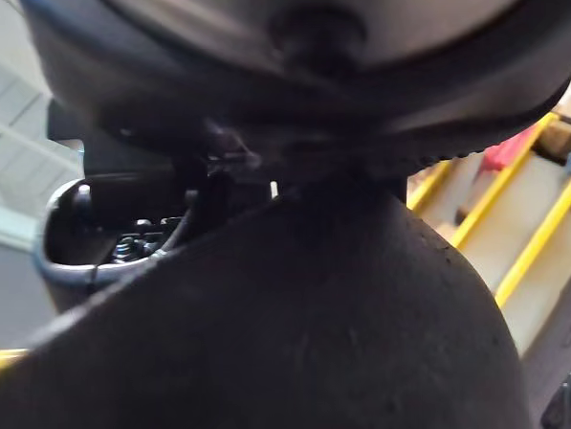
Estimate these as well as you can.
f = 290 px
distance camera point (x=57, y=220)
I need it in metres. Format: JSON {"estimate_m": 0.10}
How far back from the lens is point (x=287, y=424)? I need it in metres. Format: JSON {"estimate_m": 0.04}
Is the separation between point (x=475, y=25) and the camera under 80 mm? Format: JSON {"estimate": true}
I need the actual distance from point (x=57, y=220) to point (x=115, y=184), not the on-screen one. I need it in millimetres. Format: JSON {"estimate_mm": 28}
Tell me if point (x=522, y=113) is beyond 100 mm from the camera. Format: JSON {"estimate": false}
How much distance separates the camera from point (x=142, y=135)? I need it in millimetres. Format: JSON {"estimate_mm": 66}
